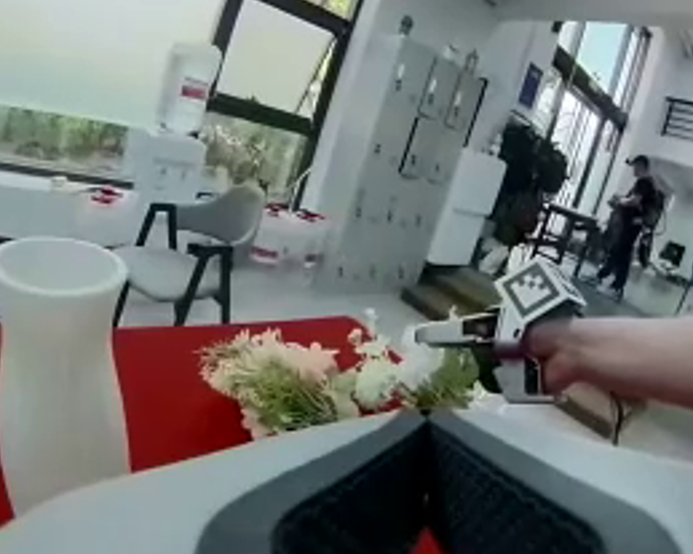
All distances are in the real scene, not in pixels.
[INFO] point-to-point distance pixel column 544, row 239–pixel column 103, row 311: 4.58 metres
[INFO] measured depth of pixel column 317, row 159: 3.16 metres
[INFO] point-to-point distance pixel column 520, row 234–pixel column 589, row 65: 2.28 metres
